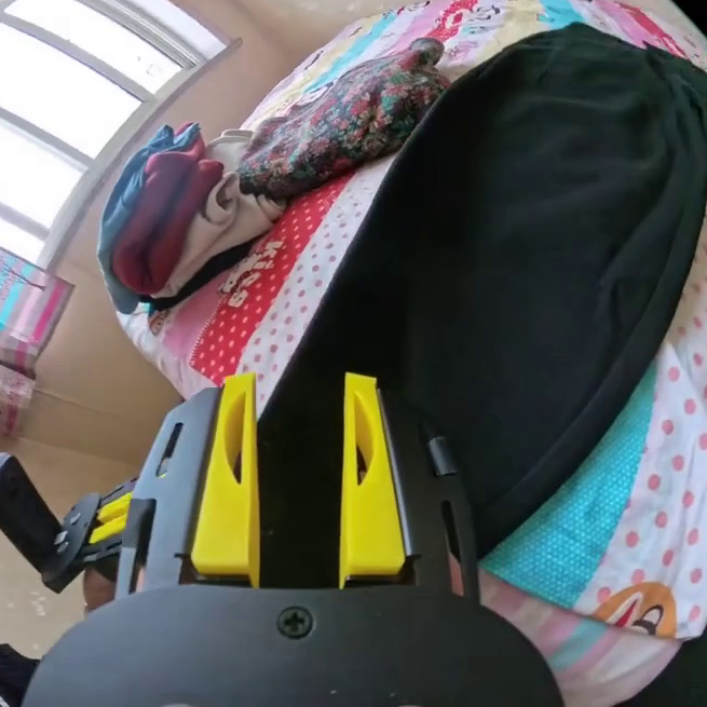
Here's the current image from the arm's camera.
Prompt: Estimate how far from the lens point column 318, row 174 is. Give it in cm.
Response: That's 34.8 cm.

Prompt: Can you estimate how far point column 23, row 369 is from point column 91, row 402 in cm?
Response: About 39.4 cm apart.

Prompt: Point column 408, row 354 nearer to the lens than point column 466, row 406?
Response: no

